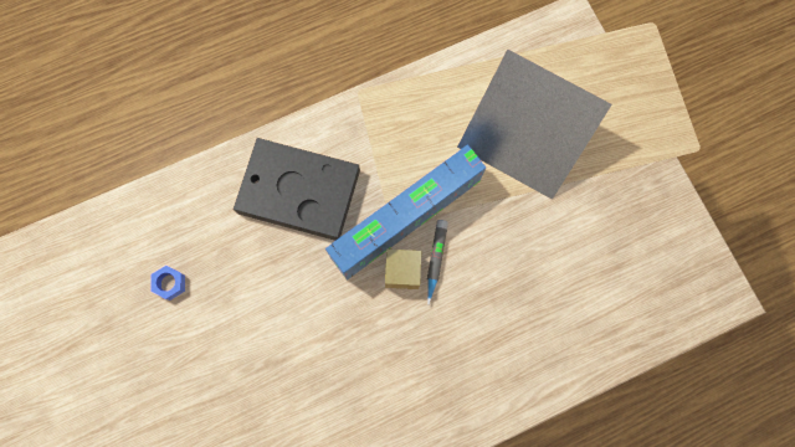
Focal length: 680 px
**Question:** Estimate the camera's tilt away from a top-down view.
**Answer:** 12 degrees

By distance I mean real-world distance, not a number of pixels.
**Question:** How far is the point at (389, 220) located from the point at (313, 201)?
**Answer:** 120 mm

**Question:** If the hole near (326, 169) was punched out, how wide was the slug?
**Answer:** 14 mm

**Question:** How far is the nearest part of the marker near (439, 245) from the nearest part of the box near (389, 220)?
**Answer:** 9 mm

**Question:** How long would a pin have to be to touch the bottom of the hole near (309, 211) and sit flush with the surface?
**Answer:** 10 mm

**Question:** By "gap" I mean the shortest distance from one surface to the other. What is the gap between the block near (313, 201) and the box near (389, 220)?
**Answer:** 10 mm

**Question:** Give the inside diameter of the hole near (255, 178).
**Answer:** 13 mm

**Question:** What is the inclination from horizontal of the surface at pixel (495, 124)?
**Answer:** 42 degrees

